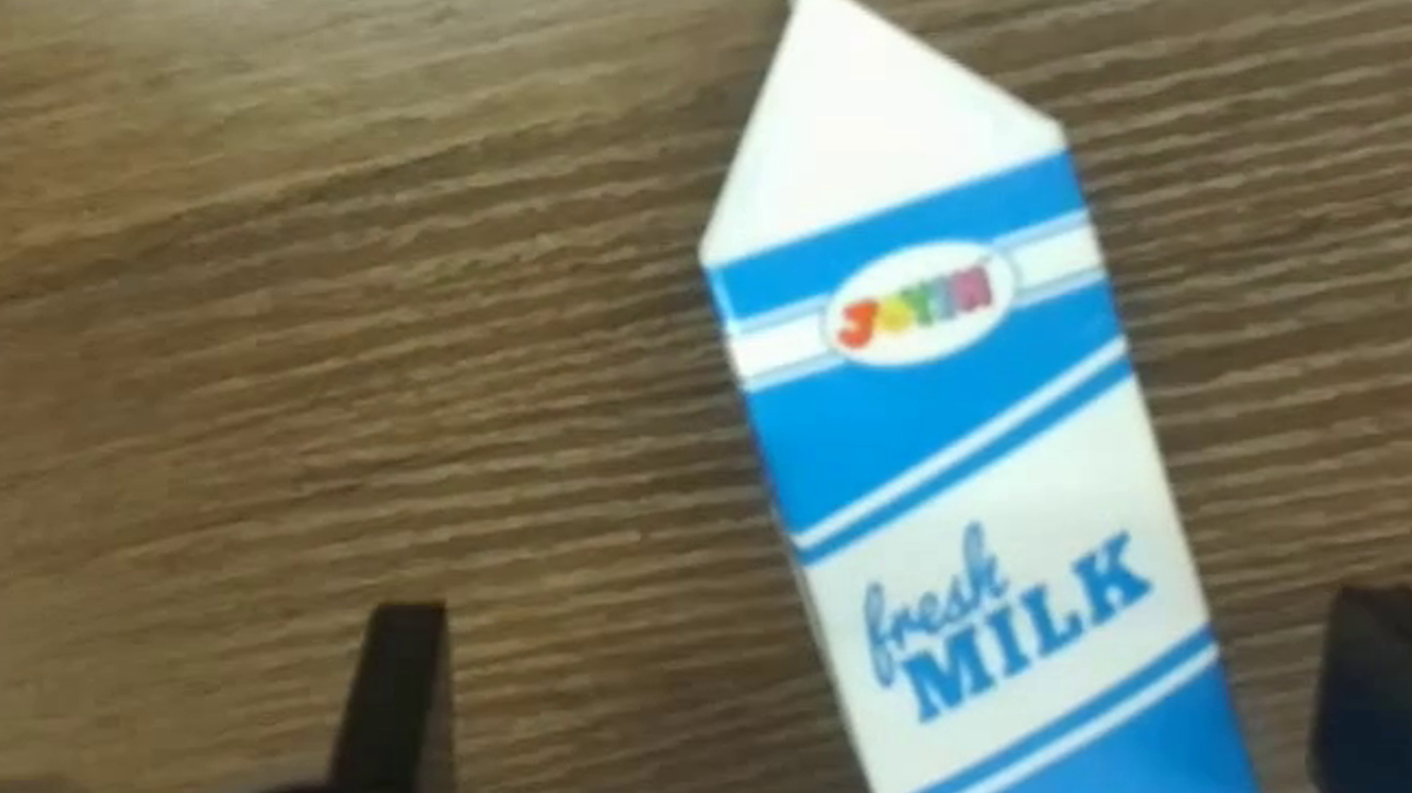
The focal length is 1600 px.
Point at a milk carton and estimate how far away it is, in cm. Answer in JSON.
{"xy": [901, 250], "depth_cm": 16.4}
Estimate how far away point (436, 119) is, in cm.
21.6
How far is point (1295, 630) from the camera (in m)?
0.215
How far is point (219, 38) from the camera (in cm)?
21.7
